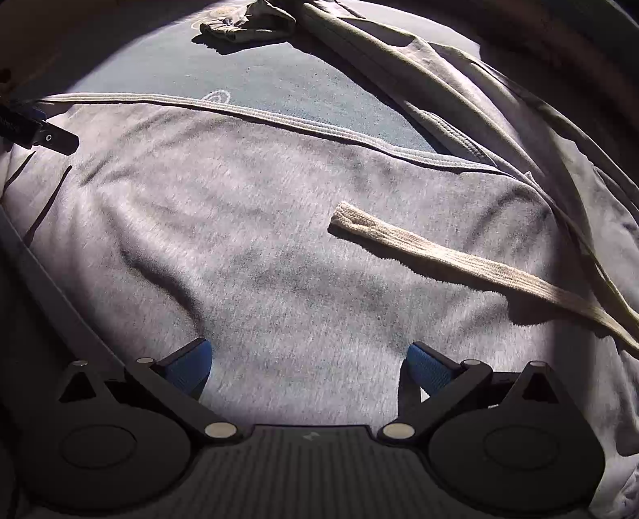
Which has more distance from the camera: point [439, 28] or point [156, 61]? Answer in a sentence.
When point [156, 61] and point [439, 28] are compared by camera distance, the farther is point [439, 28].
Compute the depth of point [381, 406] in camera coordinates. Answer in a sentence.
Relative to the camera, point [381, 406] sits at a depth of 130 mm.
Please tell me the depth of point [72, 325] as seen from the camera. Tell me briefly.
The scene depth at point [72, 325] is 134 mm.
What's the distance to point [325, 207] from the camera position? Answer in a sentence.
From where the picture was taken, point [325, 207] is about 179 mm away.
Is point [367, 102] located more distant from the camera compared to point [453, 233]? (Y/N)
Y.
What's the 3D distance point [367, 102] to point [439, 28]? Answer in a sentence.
Taking depth into account, point [367, 102] and point [439, 28] are 328 mm apart.
